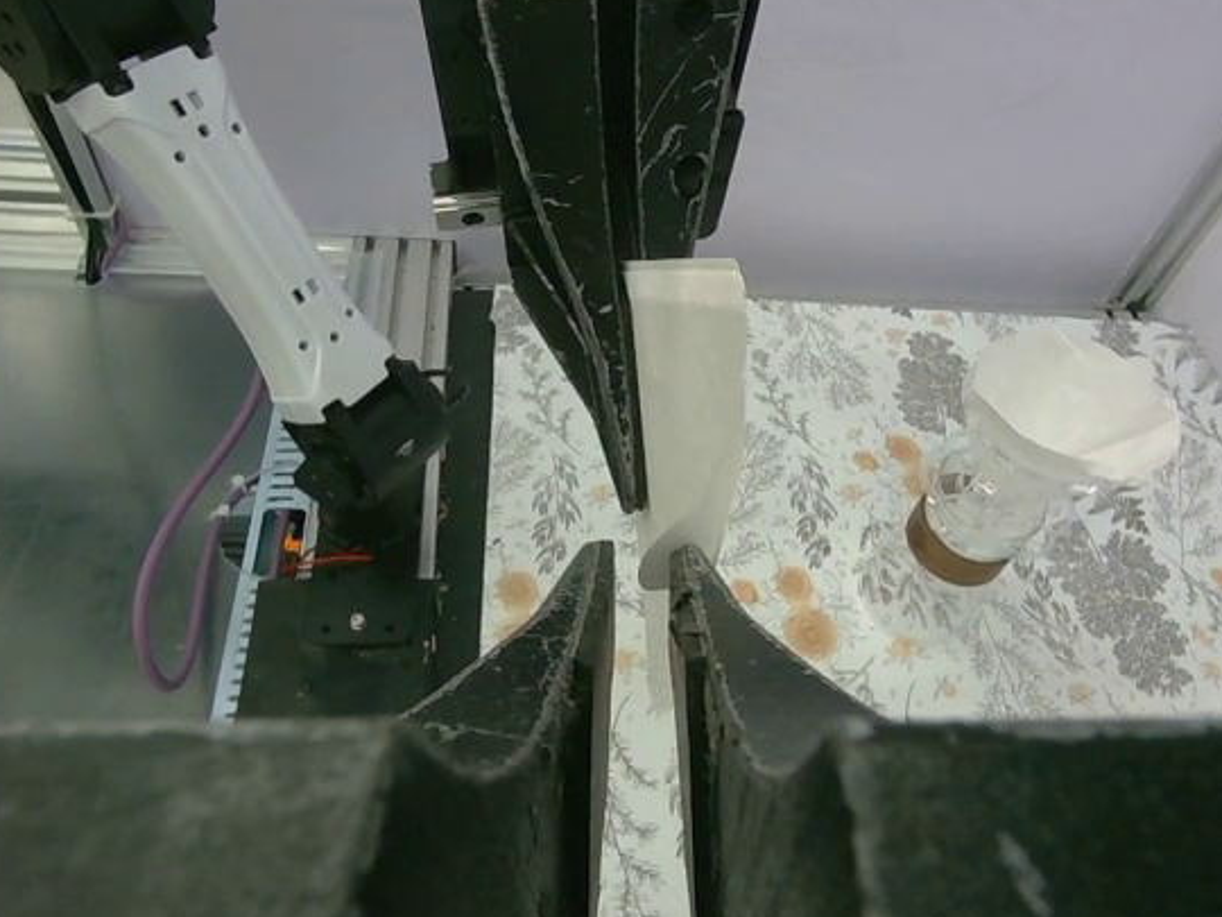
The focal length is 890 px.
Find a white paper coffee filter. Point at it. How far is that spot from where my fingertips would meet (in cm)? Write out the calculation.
Where the fingertips would meet: pixel (639, 565), depth ≈ 14.9 cm
White paper coffee filter: pixel (1080, 413), depth ≈ 48.6 cm
Forward = object depth − fingertip depth = 48.6 − 14.9 = 33.7 cm
Right of the fingertips ≈ 23.8 cm
Down from the fingertips ≈ -4.4 cm
Straight-line distance = √(forward² + right² + down²) = √(33.7² + 23.8² + (-4.4)²) = 41.5 cm
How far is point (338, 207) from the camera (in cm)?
79.7
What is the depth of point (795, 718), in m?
0.08
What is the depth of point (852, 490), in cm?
71.7
